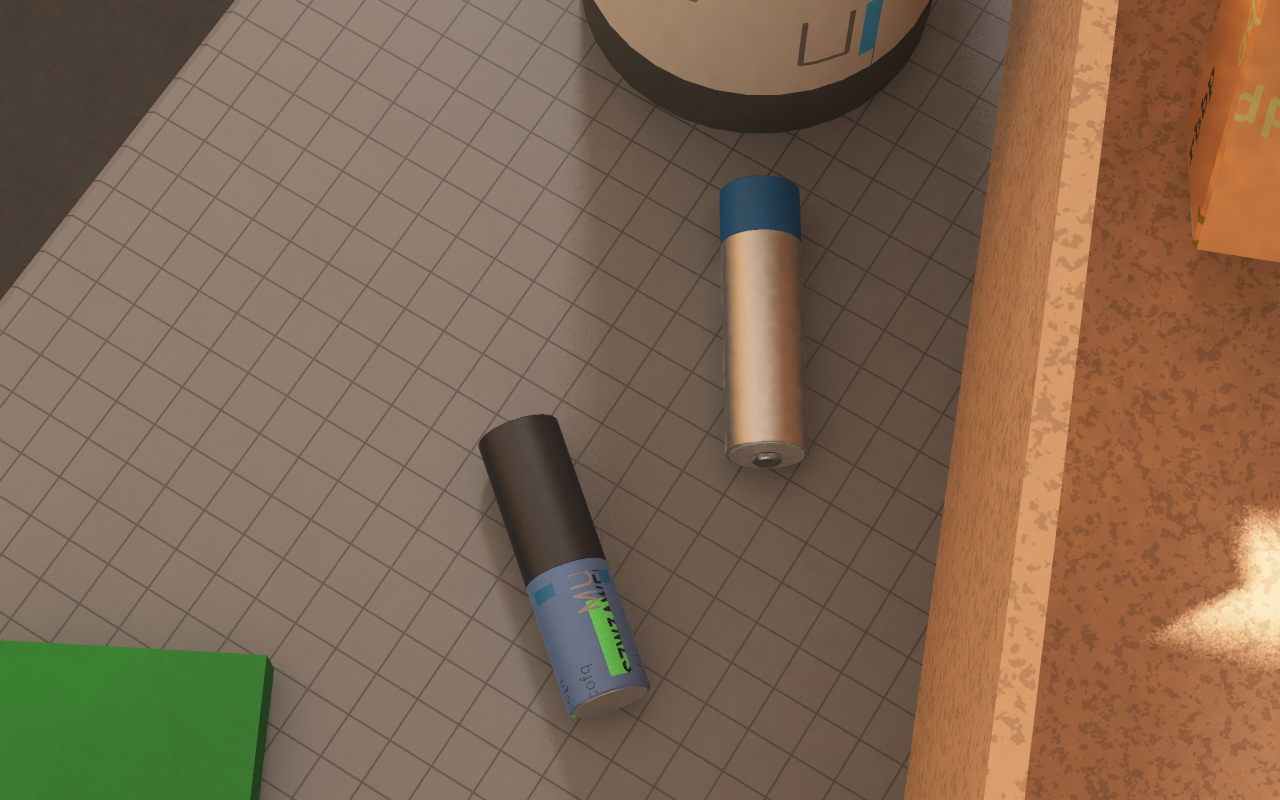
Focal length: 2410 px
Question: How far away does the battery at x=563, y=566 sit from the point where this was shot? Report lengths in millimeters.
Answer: 397 mm.

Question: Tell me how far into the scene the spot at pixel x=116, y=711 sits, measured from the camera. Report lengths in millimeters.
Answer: 394 mm.

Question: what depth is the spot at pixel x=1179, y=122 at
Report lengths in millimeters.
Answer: 440 mm.

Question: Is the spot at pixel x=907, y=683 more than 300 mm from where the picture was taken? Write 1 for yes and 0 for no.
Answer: 1

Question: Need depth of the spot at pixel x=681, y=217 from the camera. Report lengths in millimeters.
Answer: 436 mm.

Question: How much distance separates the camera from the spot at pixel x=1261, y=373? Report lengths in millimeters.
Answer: 422 mm.

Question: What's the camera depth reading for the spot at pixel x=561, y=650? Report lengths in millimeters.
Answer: 394 mm.

